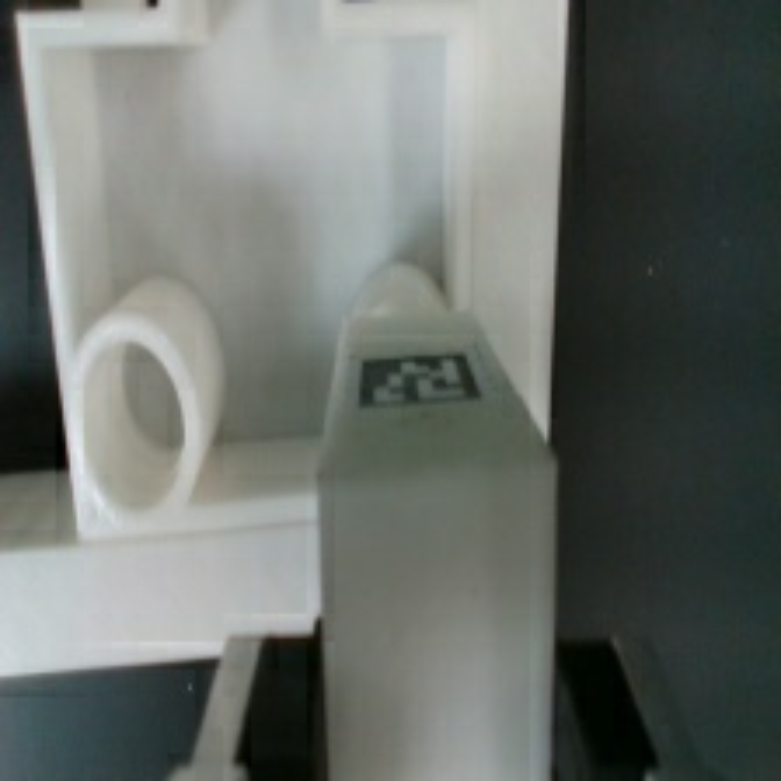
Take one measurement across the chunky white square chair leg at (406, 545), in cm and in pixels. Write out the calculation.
True span ≈ 3.0 cm
Edges: (322, 545), (552, 545)
Span in pixels = 552 - 322 = 230 px
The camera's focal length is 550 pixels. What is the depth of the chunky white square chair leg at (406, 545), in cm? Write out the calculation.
Depth = focal length × true span / span in pixels = 550 × 3.0 / 230 = 7.2 cm
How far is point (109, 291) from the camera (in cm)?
16.4
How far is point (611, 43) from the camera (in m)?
0.160
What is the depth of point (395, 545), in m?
0.071
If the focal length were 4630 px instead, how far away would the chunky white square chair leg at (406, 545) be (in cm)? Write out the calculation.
Depth = focal length × true span / span in pixels = 4630 × 3.0 / 230 = 60.4 cm
